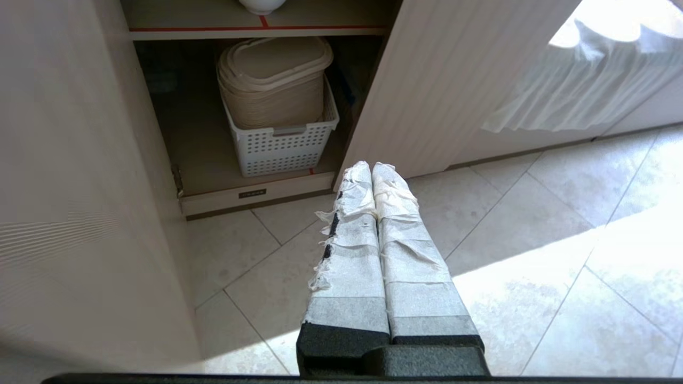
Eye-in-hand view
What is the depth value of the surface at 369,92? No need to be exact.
Roughly 0.70m.
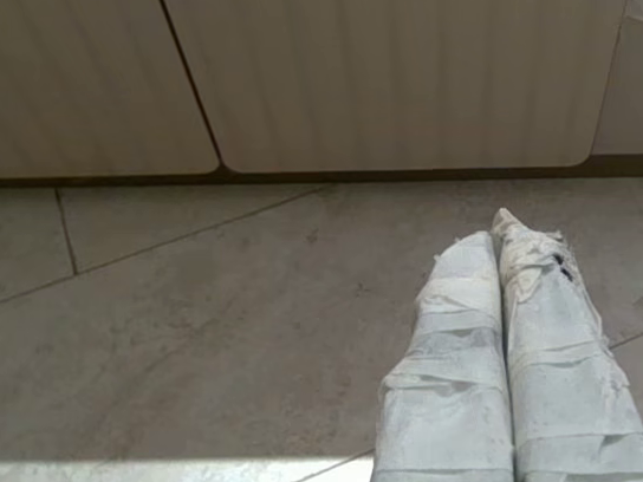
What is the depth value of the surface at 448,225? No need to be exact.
Roughly 0.90m.
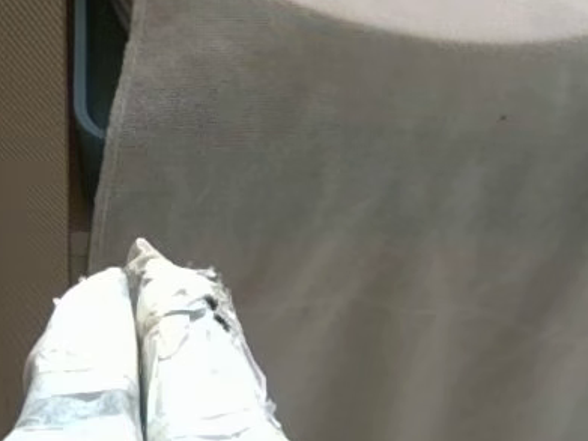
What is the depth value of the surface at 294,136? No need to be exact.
Roughly 0.35m.
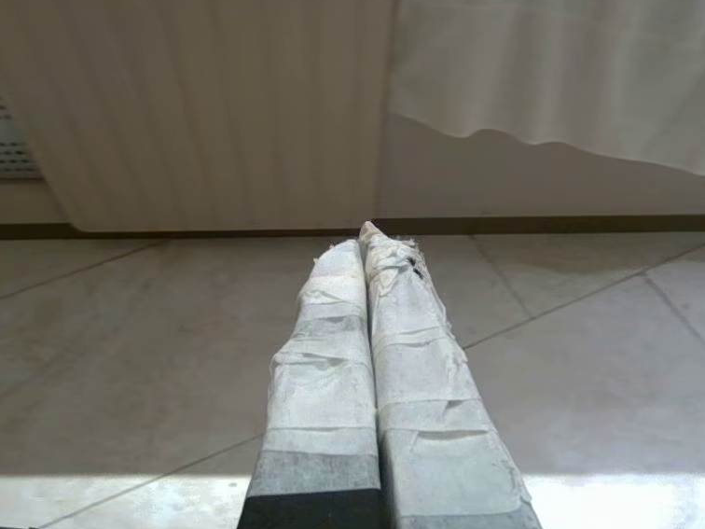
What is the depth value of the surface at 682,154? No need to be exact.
Roughly 0.75m.
